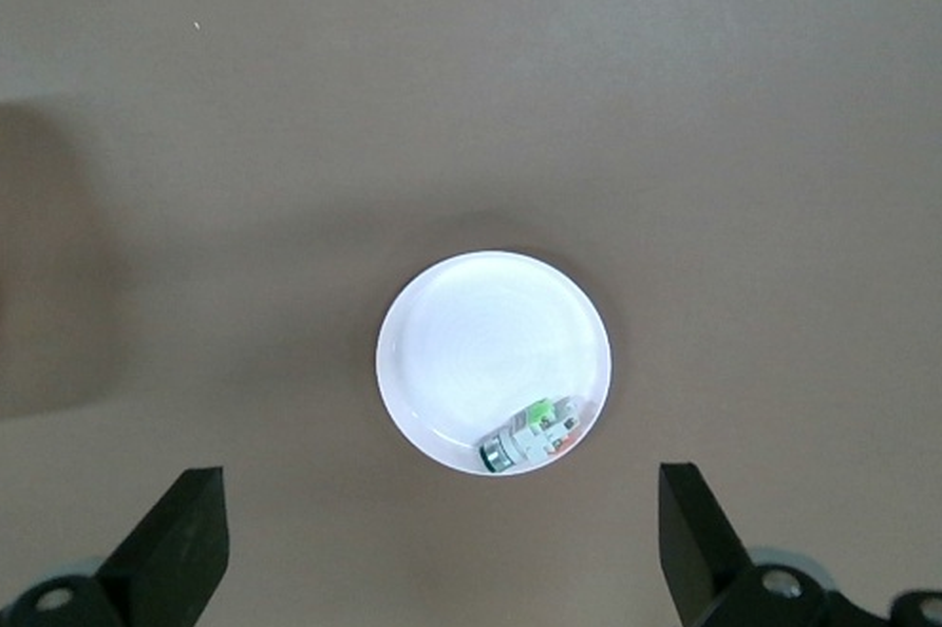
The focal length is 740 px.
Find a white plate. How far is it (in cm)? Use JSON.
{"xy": [492, 333], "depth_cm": 58.6}
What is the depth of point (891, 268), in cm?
56.7
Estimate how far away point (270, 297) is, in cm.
59.4
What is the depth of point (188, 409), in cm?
61.2
